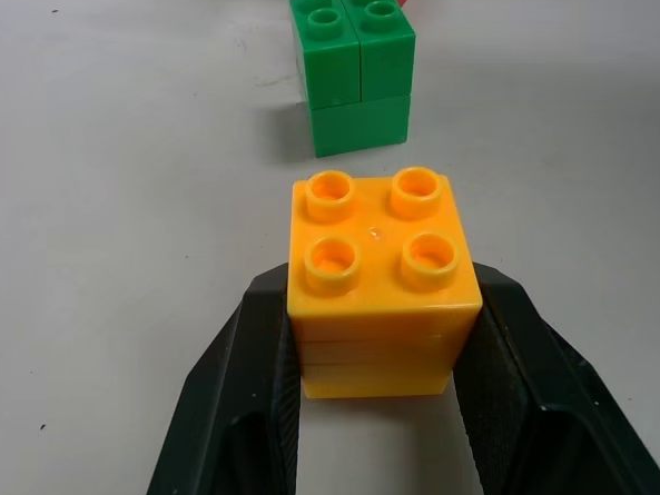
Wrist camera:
Of the surface at (x=445, y=429) and the surface at (x=565, y=152), the one nearer the lens is the surface at (x=445, y=429).
Measured from the camera, the surface at (x=375, y=73) is 12.4 cm away.
In the comparison between the surface at (x=538, y=175) and the surface at (x=419, y=418), the closer to the camera is the surface at (x=419, y=418).
